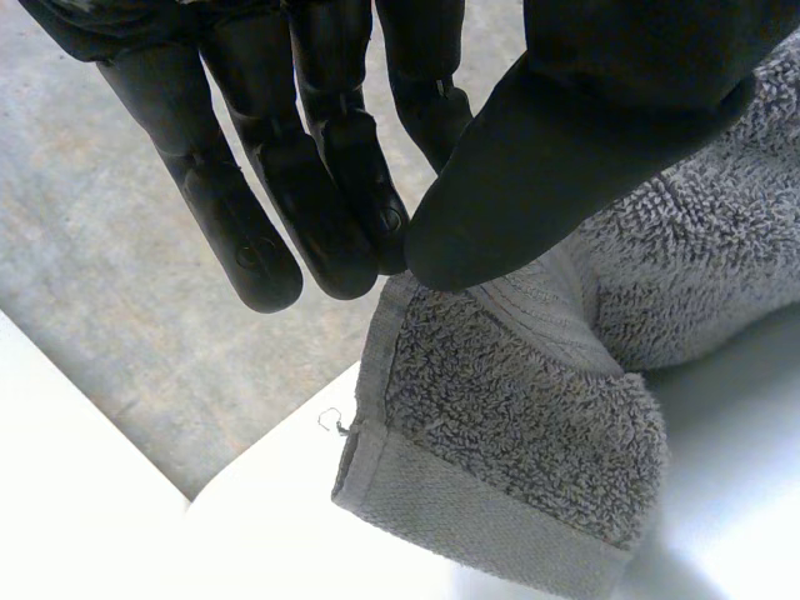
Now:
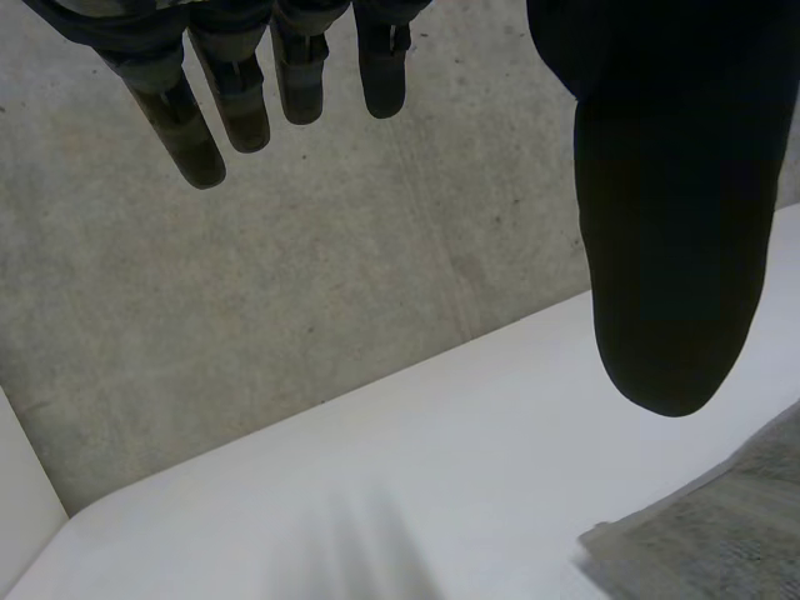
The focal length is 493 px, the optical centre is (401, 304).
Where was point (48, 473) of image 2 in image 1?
[158, 467]
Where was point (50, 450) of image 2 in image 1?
[152, 446]
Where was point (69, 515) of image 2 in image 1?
[190, 500]
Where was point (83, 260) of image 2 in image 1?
[118, 255]
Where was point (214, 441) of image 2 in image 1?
[301, 397]
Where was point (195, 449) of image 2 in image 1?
[285, 409]
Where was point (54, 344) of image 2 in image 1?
[120, 345]
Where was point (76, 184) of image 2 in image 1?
[85, 180]
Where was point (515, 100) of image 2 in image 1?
out of view
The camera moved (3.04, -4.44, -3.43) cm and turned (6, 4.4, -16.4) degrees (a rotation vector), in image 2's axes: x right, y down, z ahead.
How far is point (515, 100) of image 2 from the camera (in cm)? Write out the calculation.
Same point in image 1: out of view, so can't triangulate
Depth by eye ≈ 70.5 cm
